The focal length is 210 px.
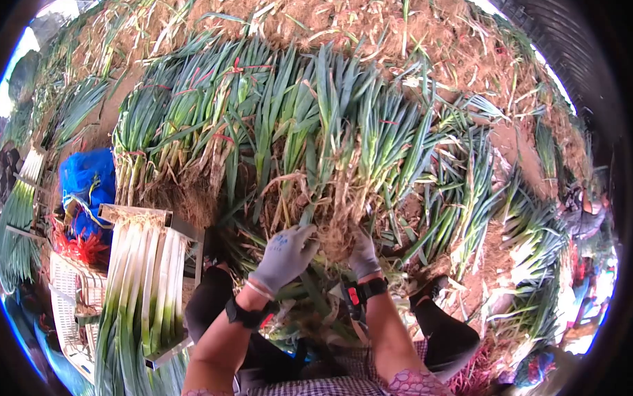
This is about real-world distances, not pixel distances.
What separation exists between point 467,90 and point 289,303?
1.729 m

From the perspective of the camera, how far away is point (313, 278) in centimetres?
59.2

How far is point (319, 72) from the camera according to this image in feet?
2.482

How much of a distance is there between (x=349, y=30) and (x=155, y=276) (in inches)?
56.31

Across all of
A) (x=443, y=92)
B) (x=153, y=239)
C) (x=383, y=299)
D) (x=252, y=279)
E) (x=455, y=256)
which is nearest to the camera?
(x=252, y=279)

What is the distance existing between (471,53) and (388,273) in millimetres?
1538

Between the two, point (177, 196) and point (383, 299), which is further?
point (177, 196)

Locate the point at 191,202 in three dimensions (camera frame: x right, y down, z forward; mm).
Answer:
(-452, 20, 670)

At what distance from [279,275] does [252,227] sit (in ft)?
1.500

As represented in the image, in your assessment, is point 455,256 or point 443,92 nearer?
point 455,256

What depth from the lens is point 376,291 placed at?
1.289 feet

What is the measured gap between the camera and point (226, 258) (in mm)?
659

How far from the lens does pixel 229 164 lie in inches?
28.12

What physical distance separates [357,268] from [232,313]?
288 mm

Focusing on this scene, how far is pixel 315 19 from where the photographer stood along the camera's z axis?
86.1cm

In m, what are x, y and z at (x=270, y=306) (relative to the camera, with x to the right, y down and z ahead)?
(-0.079, 0.193, 0.332)

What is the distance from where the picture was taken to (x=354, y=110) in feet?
2.587

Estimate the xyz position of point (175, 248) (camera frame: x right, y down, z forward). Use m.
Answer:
(-0.364, 0.134, 0.446)

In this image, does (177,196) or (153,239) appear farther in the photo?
(177,196)

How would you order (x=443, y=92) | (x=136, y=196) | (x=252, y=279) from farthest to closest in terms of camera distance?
(x=443, y=92) → (x=136, y=196) → (x=252, y=279)

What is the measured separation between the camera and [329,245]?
456 millimetres

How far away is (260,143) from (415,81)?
3.404ft

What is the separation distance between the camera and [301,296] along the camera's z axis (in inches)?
22.01
